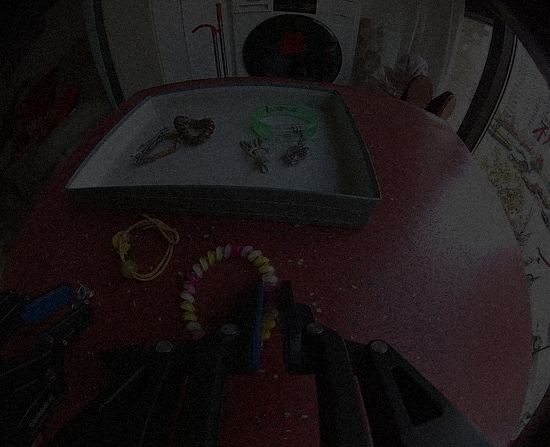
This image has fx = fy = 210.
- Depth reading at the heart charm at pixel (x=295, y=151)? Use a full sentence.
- From where the picture was taken, the heart charm at pixel (x=295, y=151) is about 0.190 meters away.
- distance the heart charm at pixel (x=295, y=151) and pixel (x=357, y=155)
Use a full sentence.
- Between the heart charm at pixel (x=295, y=151) and pixel (x=357, y=155), the distance is 0.059 meters.
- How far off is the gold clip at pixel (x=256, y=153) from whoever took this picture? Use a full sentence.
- The gold clip at pixel (x=256, y=153) appears at a camera distance of 0.191 meters.
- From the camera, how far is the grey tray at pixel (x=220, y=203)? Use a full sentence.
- The distance between the lens and the grey tray at pixel (x=220, y=203) is 0.144 meters.
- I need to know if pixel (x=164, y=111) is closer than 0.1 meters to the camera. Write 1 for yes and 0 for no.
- 0
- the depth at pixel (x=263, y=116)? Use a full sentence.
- Measured from the camera, pixel (x=263, y=116) is 0.230 meters away.
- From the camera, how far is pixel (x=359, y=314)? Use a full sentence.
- In this image, the depth of pixel (x=359, y=314) is roughly 0.123 meters.
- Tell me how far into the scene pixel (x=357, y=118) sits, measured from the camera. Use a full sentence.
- Looking through the camera, pixel (x=357, y=118) is about 0.258 meters away.
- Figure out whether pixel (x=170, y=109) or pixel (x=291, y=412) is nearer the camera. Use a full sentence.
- Comparing how far pixel (x=291, y=412) and pixel (x=170, y=109) are from the camera, the nearer is pixel (x=291, y=412).
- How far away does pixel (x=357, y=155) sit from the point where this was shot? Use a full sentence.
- From the viewpoint of this photo, pixel (x=357, y=155) is 0.168 meters away.
